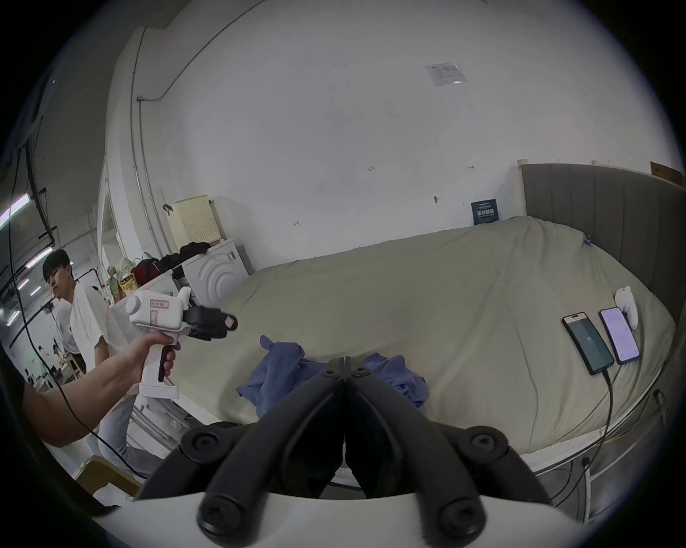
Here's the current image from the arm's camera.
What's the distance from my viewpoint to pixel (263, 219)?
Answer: I'd estimate 61 inches.
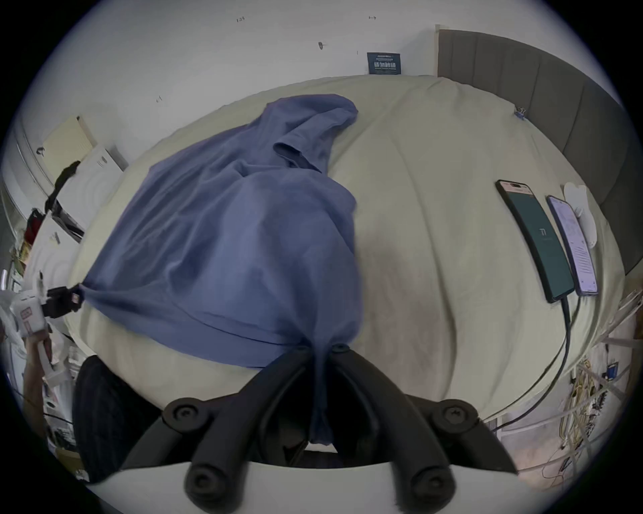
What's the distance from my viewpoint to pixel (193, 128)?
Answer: I'd estimate 22 inches.
